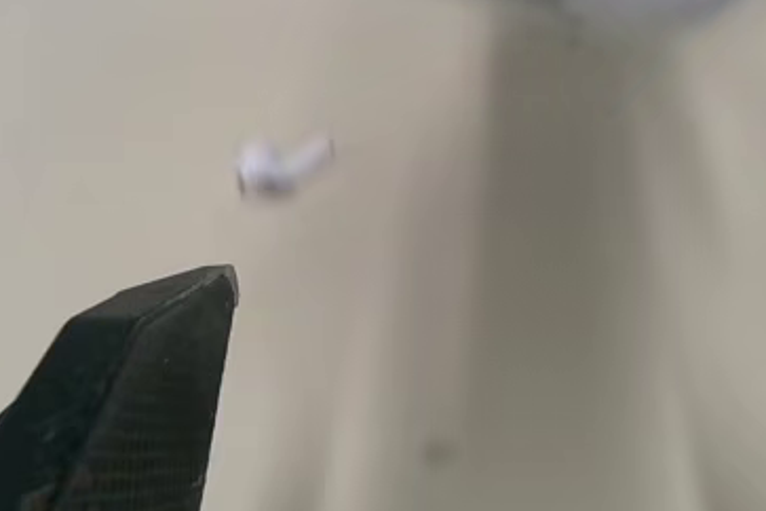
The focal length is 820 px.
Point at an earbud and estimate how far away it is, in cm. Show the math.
Pixel: (285, 163)
Edges: (235, 173), (323, 167)
Size in the image = √((323 − 235)² + (173 − 167)²) = 88 px
Physical size ≈ 2.9 cm
Depth = focal length × physical size ÷ size in the image = 820 × 2.9 ÷ 88 = 27.0 cm
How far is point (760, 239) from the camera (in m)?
0.203
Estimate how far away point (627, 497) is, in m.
0.158
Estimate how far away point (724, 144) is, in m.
0.233
